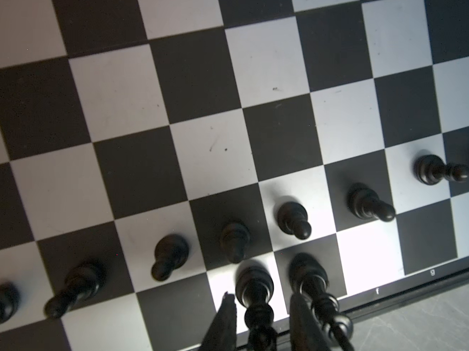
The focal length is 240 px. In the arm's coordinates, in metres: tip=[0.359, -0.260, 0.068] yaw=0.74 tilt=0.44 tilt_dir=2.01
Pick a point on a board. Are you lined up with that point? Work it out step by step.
Board: at (152, 99)
Where the gripper would land: (256, 283)
Gap right in the picture ≈ -0.048 m
Gap up in the picture ≈ 0.081 m
Picture right, in the arm's axes = (cos(yaw), sin(yaw)) = (cos(0.74), sin(0.74)) = (0.738, 0.674)
Picture up, in the arm's axes = (-sin(yaw), cos(yaw)) = (-0.674, 0.738)
Move = gap right × picture right + gap up × picture up = -0.048 × (0.738, 0.674) + 0.081 × (-0.674, 0.738) = (-0.090, 0.027) m
Target = tip + move = (0.359, -0.260) + (-0.090, 0.027) = (0.269, -0.233) m
Length of the move = √((-0.090)² + 0.027²) = 0.094 m
Lined up (within 0.02 m)? 0.094 ≥ 0.02, so no
